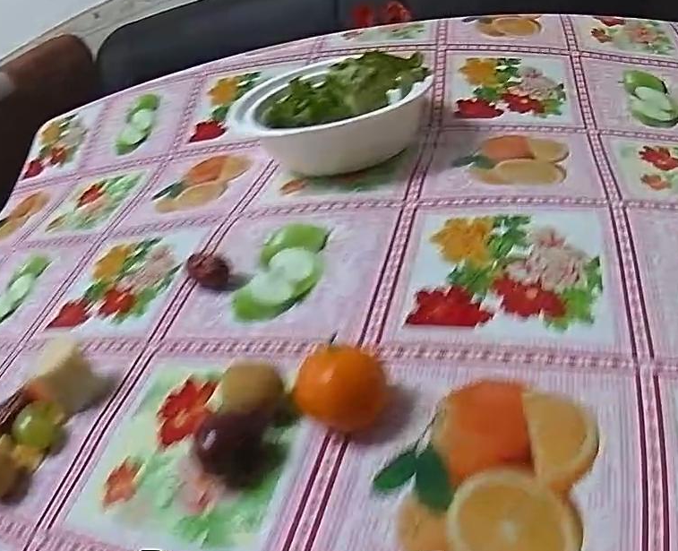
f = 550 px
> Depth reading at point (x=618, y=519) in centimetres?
15.5 cm
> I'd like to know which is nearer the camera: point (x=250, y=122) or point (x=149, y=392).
point (x=149, y=392)
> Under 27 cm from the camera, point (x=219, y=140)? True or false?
false
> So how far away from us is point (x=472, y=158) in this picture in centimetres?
37.6 cm
